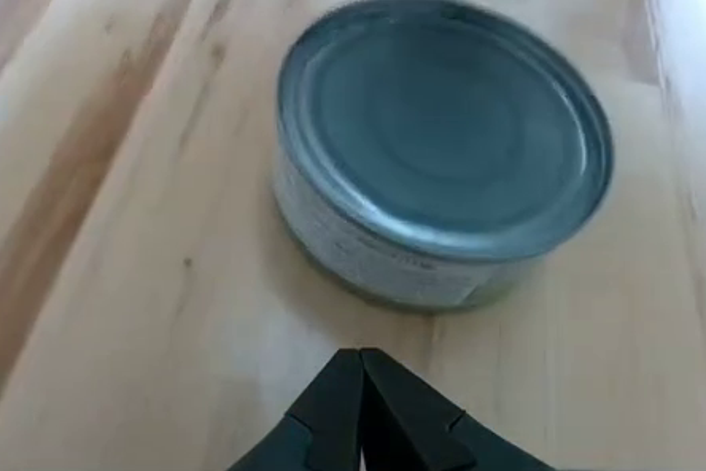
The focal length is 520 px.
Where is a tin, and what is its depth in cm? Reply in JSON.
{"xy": [444, 145], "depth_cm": 12.4}
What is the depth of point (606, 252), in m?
0.155
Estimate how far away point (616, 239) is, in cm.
15.8
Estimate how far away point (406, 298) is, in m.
0.131
